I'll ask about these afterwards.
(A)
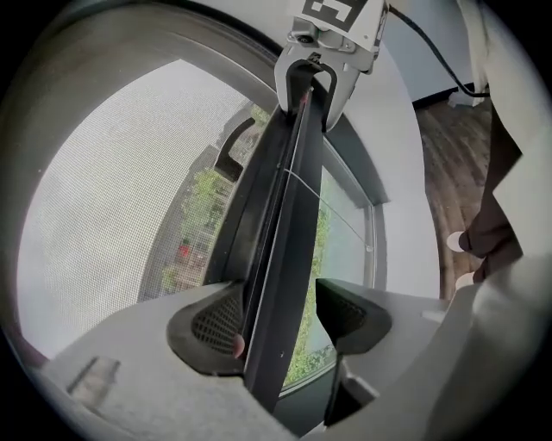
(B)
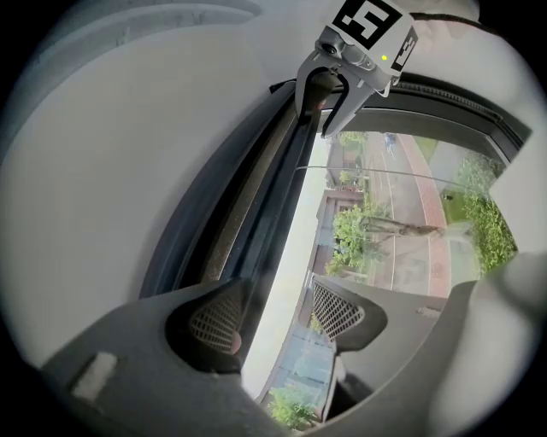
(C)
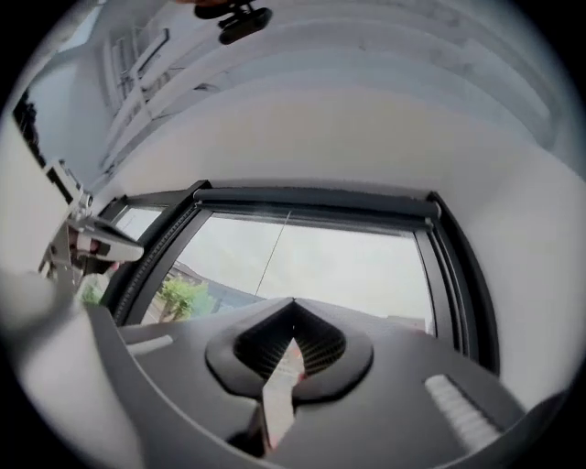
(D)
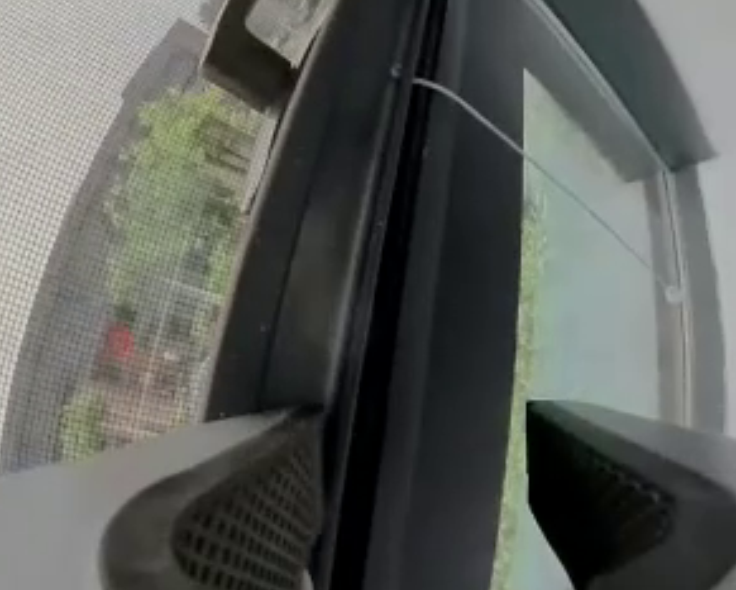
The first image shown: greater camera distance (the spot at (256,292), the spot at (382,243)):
the spot at (382,243)
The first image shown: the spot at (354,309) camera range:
5.7 centimeters
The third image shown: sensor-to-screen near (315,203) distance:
36.7 centimeters
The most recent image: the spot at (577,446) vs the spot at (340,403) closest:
the spot at (577,446)
